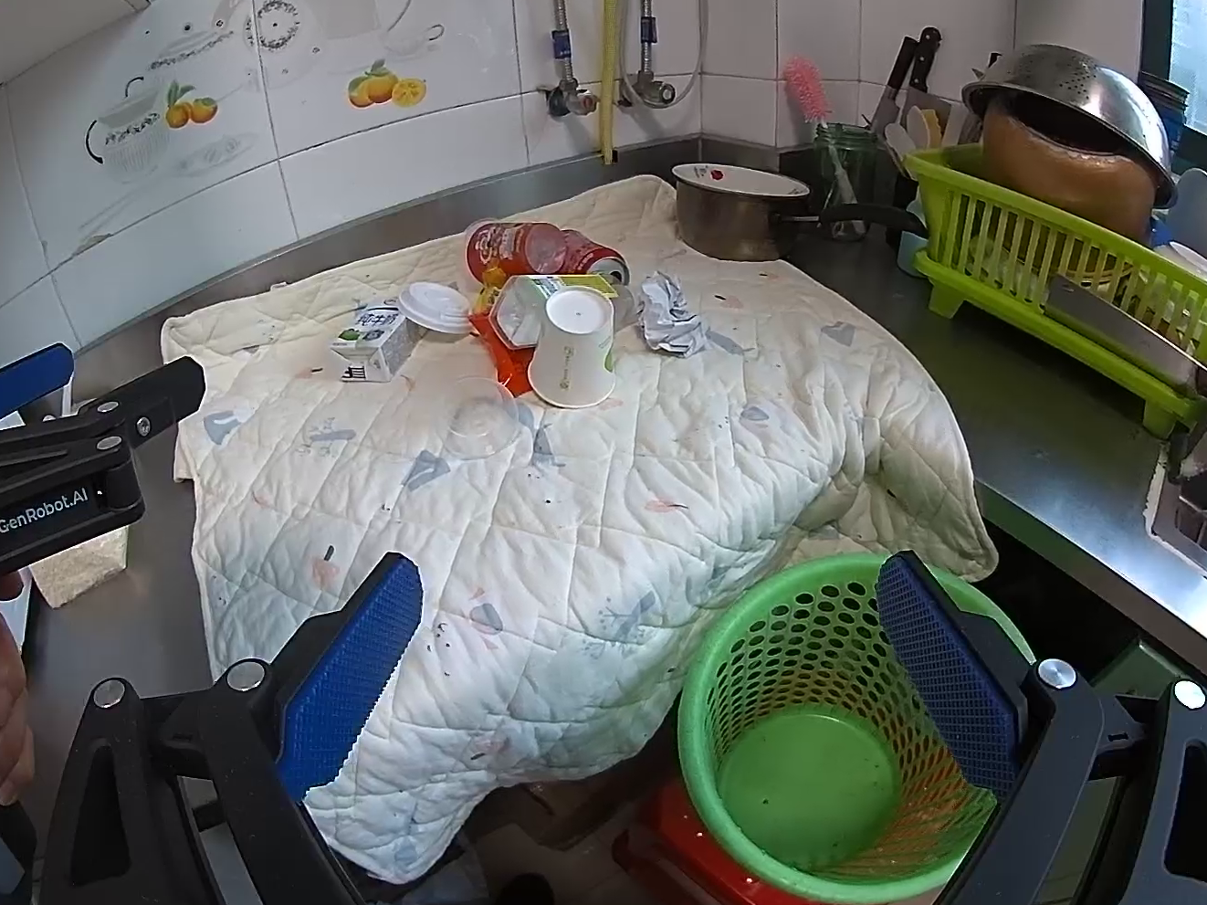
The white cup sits 43 cm from the camera.
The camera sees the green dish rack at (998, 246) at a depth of 48 cm.
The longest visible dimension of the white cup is 10 cm.
